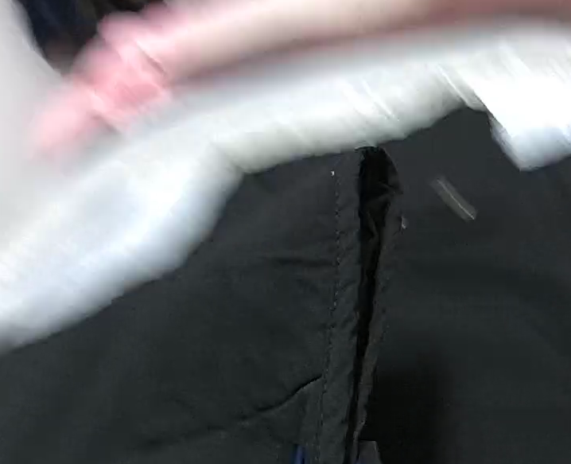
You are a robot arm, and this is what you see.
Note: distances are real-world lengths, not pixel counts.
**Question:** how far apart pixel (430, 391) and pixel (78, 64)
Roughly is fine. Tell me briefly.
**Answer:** Close to 2.05 m.

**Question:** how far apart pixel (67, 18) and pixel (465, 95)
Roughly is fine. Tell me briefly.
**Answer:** Close to 1.75 m.

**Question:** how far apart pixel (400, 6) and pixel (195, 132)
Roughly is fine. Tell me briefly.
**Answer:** Close to 0.31 m.

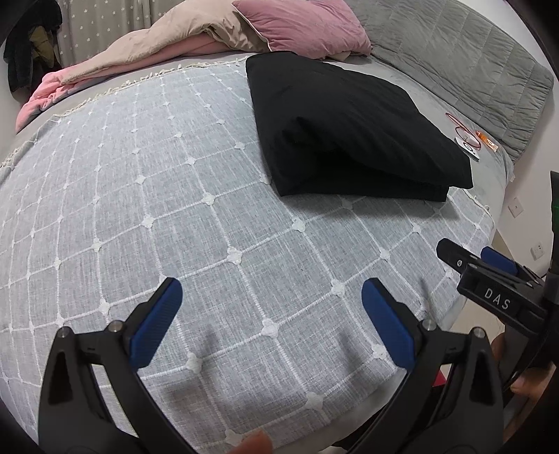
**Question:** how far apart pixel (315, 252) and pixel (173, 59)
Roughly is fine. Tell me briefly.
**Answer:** Close to 0.84 m.

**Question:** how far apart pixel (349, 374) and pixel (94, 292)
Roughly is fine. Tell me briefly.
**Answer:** Close to 0.26 m.

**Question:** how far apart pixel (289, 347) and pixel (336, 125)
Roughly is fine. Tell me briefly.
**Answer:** Close to 0.20 m.

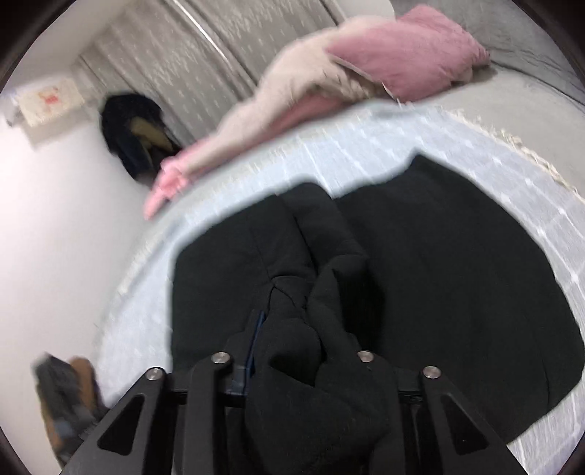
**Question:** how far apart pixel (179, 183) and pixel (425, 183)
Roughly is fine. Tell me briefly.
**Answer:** Close to 1.00 m.

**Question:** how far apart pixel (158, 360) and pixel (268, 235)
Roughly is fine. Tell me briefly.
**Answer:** Close to 0.30 m.

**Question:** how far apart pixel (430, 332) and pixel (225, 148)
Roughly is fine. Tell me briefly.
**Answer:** Close to 0.87 m.

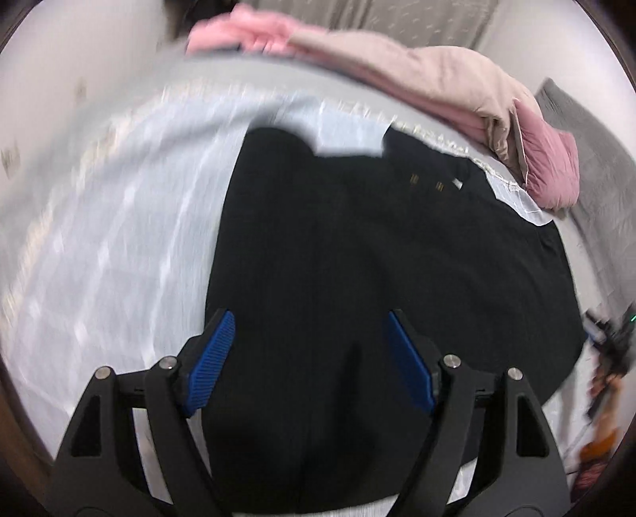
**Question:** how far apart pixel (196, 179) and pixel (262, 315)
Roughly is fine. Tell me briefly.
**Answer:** Close to 0.16 m.

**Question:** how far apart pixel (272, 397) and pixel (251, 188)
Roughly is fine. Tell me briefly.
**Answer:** Close to 0.17 m.

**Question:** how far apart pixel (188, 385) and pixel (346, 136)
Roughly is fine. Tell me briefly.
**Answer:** Close to 0.38 m.

